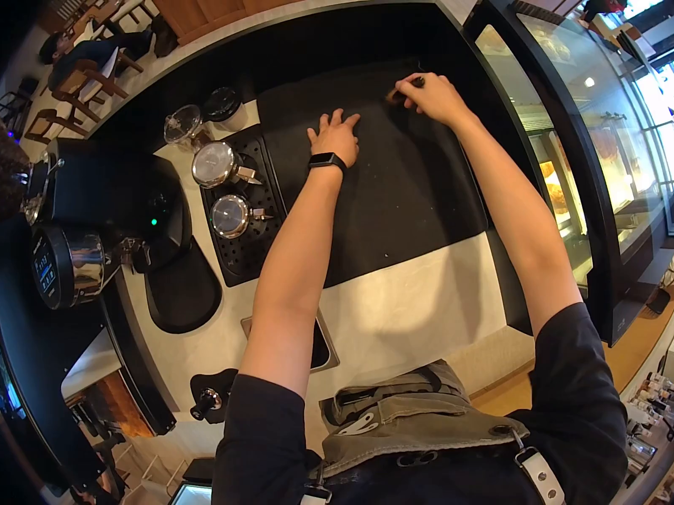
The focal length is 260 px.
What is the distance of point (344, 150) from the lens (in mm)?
411

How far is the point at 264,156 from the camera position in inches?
19.90

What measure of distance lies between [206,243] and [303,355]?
1.207ft

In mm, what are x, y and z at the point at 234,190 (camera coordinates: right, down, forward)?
(-224, -135, 524)

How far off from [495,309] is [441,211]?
26.7cm

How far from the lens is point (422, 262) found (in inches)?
20.24

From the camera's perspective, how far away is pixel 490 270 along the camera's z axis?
508 mm

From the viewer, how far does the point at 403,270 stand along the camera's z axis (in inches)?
20.25

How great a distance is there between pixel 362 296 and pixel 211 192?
0.40 metres

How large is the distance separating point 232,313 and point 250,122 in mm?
420

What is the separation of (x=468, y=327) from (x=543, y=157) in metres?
0.46

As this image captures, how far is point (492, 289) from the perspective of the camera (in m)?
0.51

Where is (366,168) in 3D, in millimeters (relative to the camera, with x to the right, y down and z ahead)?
(58, -173, 508)

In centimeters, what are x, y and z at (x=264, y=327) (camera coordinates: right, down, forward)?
(-8.0, 8.1, 26.8)

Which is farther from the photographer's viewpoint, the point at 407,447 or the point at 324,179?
the point at 324,179

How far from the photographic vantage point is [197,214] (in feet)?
1.68

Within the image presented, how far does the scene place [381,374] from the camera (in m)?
0.52

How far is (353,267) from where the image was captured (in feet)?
1.68

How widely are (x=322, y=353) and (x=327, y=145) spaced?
1.334ft
